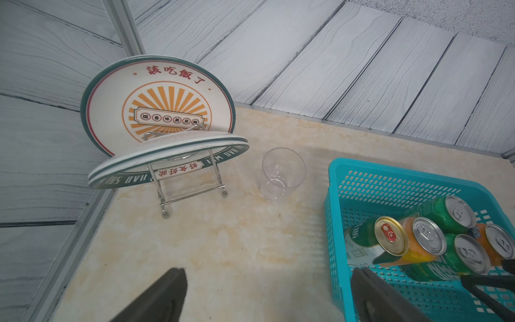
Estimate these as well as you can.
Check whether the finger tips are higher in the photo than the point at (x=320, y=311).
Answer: yes
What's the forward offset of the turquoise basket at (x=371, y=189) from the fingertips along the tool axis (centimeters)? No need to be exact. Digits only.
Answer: 25
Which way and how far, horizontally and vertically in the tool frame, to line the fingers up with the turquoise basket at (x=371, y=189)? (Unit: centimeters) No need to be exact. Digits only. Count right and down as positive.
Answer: (+22, +12)
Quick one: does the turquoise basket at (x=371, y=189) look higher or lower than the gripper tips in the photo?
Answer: higher
